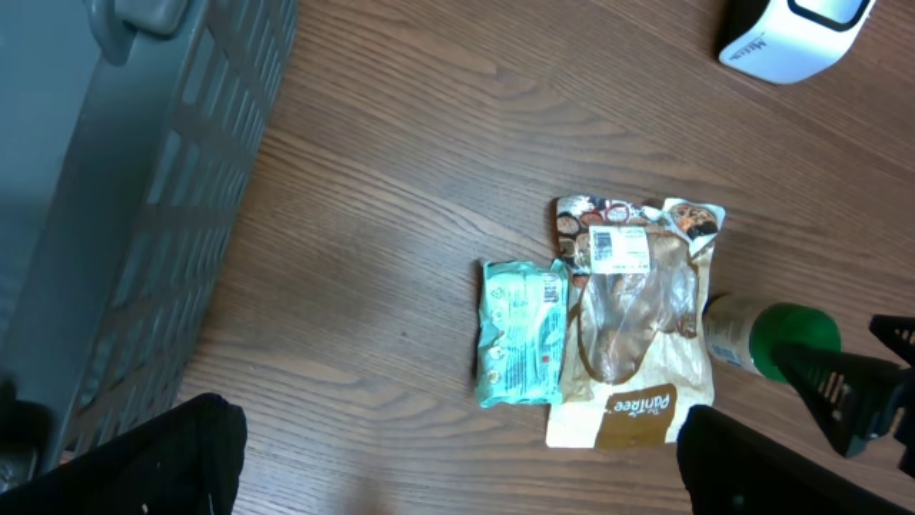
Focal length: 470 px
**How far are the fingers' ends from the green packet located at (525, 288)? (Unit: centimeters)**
Roughly 29.2 cm.

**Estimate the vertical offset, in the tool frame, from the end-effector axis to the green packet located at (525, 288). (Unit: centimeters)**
Down: 11.7 cm.

